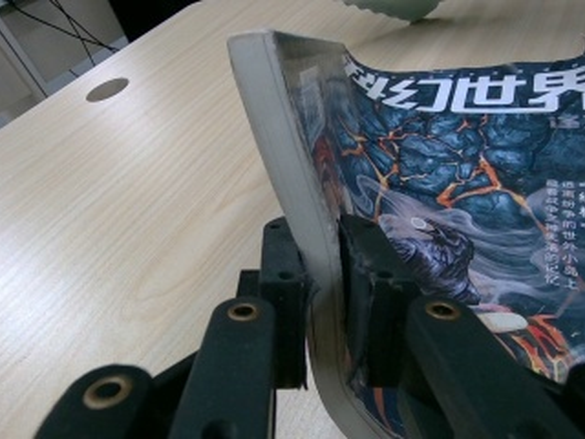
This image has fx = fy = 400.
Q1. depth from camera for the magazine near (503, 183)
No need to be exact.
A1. around 8 inches

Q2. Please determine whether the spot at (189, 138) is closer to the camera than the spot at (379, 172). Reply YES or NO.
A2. NO

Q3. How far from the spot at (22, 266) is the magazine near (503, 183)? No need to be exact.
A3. around 11 inches

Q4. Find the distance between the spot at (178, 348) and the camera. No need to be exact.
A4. around 7 inches

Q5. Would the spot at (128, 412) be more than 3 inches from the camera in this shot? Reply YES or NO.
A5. NO

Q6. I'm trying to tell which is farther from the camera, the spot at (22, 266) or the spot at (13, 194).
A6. the spot at (13, 194)

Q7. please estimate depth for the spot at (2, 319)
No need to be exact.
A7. around 9 inches

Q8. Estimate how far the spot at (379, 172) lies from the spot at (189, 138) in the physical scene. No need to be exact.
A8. around 7 inches

